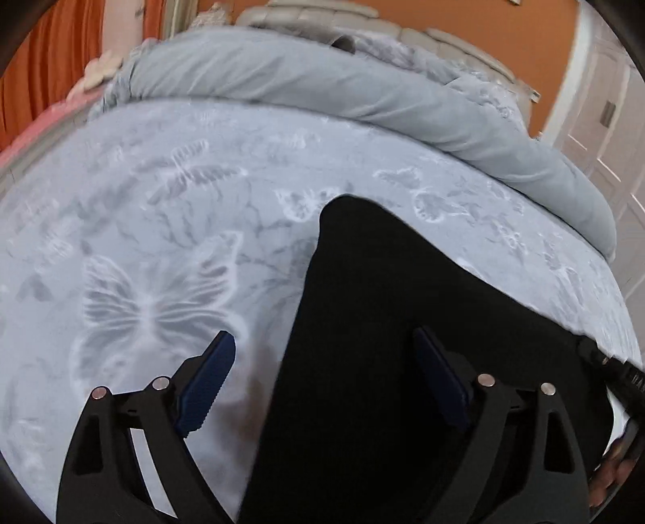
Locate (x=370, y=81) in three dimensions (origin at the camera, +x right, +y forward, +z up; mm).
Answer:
(103, 413, 378)

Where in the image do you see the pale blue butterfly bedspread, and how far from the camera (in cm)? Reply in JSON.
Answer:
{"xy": [153, 226], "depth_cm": 18.4}

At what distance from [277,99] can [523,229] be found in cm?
54.1

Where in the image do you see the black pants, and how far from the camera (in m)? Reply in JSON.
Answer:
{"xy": [387, 331], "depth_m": 0.128}

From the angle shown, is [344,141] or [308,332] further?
[344,141]

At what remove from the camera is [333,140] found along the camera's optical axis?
35.6 cm

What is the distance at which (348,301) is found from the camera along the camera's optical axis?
0.14 metres

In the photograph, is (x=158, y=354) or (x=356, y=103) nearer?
(x=158, y=354)

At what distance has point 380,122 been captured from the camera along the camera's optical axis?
0.44 metres

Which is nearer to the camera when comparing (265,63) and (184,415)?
(184,415)

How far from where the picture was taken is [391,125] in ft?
1.44

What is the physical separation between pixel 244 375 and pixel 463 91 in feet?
3.29

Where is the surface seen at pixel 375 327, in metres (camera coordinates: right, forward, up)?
(0.030, 0.130, -0.035)

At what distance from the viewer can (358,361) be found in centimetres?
11.6

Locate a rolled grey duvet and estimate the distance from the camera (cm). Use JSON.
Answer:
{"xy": [363, 89], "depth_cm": 41.5}

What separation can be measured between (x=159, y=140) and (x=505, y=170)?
674 mm

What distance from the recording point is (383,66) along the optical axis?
0.44m

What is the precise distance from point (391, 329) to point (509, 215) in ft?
1.21

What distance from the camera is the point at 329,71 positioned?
41.5cm

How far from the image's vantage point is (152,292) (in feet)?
0.48
